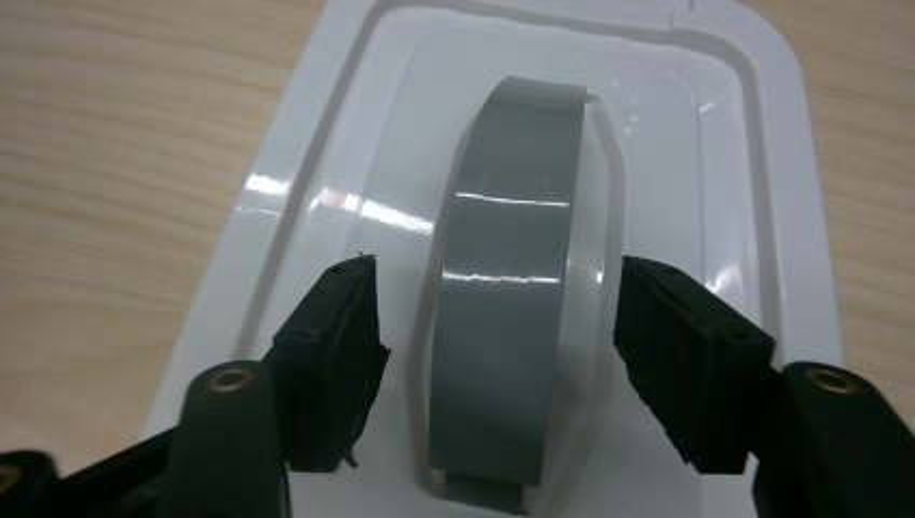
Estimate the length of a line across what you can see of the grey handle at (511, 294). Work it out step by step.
Actual span ≈ 2.5 cm
Edge pixels: (438, 286), (562, 300)
Span in the image = sqrt((562 - 438)^2 + (300 - 286)^2) = 125 px
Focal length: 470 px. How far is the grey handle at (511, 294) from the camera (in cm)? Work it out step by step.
Depth = focal length * actual span / span in the image = 470 * 2.5 / 125 = 9.4 cm
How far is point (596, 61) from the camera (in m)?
0.167
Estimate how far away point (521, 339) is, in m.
0.092
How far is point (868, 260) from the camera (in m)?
0.146
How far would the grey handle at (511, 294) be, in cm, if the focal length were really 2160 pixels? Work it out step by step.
Depth = focal length * actual span / span in the image = 2160 * 2.5 / 125 = 43.2 cm
